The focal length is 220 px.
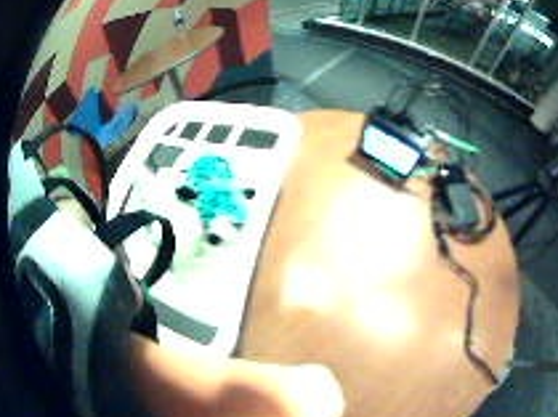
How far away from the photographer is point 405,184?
38.1 centimetres

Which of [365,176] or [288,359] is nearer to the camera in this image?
[288,359]

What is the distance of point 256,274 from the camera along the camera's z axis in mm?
364

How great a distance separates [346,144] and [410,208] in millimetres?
198

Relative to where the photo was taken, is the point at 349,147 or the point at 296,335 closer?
the point at 296,335

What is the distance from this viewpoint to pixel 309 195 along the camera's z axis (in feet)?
1.352

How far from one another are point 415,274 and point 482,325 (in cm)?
17.3

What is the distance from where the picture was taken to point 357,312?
30.7 cm

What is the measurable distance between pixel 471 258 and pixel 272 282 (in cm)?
37.0

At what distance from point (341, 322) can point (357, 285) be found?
0.067m

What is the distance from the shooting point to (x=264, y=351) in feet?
1.004

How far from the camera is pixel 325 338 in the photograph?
0.299 meters

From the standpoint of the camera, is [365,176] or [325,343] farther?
[365,176]

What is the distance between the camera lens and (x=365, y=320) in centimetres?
29.8

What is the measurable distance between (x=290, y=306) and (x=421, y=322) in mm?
213

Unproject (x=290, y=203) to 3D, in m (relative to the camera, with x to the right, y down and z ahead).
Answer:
(0.022, -0.010, 0.411)

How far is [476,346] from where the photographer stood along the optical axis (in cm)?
21.8

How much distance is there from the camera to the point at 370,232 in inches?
14.11

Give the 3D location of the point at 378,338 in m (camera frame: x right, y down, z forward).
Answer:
(0.136, 0.211, 0.280)

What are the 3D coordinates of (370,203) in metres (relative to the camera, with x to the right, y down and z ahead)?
(0.169, -0.008, 0.381)

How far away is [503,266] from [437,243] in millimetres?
171
